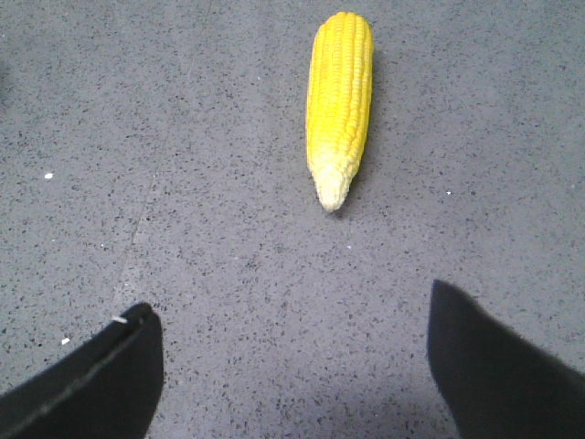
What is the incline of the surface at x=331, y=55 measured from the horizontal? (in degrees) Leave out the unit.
16
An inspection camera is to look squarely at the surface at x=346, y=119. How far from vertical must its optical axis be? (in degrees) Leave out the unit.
17
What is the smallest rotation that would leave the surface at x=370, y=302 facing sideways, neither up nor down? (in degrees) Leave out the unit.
90
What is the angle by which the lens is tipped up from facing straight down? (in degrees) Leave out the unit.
32
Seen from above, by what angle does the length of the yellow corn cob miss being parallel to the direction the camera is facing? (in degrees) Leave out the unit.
7
